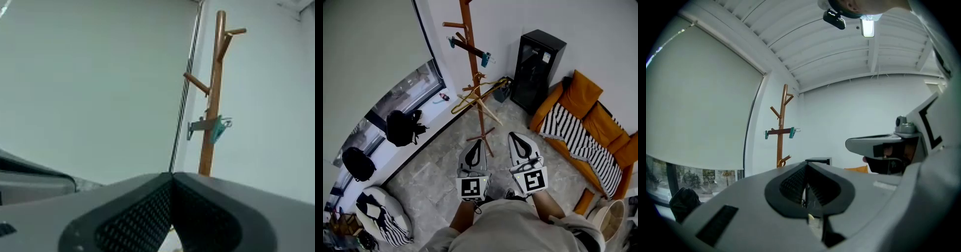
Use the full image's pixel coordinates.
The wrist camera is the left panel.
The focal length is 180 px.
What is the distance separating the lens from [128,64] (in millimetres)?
1242

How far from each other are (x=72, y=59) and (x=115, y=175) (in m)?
0.856

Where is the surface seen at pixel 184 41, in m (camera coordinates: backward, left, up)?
(-1.320, -0.218, 0.680)

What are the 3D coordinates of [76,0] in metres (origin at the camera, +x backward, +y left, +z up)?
(-1.225, 0.718, 1.025)

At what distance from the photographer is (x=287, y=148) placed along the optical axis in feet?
3.600

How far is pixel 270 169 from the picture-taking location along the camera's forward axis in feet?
3.509

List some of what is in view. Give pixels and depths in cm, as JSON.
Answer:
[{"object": "stand", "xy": [209, 109], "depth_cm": 49.8}]

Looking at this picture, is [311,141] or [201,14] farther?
[201,14]

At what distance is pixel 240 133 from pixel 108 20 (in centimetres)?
128.9

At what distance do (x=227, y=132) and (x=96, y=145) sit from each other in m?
0.829

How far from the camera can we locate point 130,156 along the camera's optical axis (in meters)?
1.192

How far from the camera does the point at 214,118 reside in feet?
1.594

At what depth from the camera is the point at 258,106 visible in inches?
43.34

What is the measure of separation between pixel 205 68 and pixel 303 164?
3.350ft

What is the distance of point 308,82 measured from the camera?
118.1cm

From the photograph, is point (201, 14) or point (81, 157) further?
point (201, 14)

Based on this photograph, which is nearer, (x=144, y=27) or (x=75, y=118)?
(x=75, y=118)

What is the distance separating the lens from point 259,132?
1083 mm
